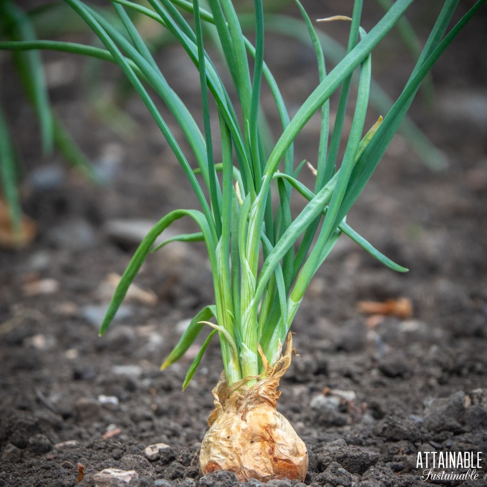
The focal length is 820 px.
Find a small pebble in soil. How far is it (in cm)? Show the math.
Position in the image: (100, 311)
Opposite edges: (80, 314), (133, 311)
Size in pixels = sqrt((133 - 80)**2 + (314 - 311)**2) = 53 px
Actual size ~ 3.0 cm
Distance = focal length * actual size / size in pixels = 820 * 3.0 / 53 = 46.4 cm
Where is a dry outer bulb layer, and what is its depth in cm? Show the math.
Position in the image: (253, 429)
Opposite edges: (252, 477), (259, 350)
Size in pixels = sqrt((259 - 252)**2 + (477 - 350)**2) = 127 px
Actual size ~ 4.7 cm
Distance = focal length * actual size / size in pixels = 820 * 4.7 / 127 = 30.3 cm
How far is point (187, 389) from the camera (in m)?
0.39
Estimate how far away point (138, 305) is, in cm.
49.0
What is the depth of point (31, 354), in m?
0.42
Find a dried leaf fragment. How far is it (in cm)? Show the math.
Position in the image: (387, 307)
Opposite edges: (357, 307), (412, 308)
Size in pixels = sqrt((412 - 357)**2 + (308 - 307)**2) = 55 px
Actual size ~ 3.2 cm
Distance = focal length * actual size / size in pixels = 820 * 3.2 / 55 = 47.7 cm
